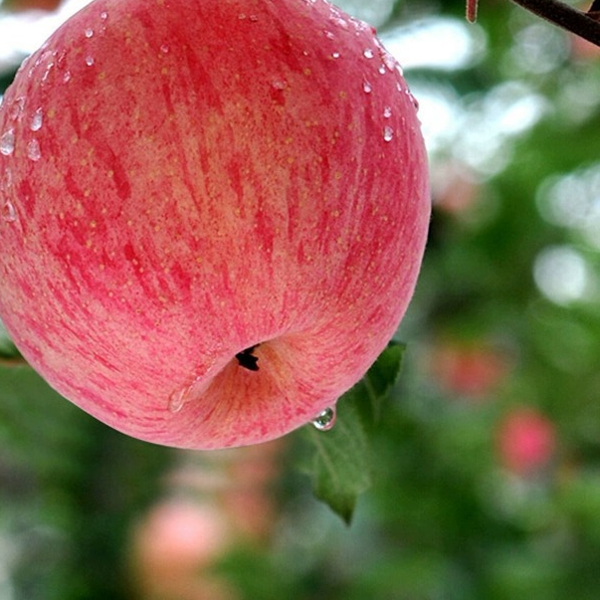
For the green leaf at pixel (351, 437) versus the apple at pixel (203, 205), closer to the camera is the apple.
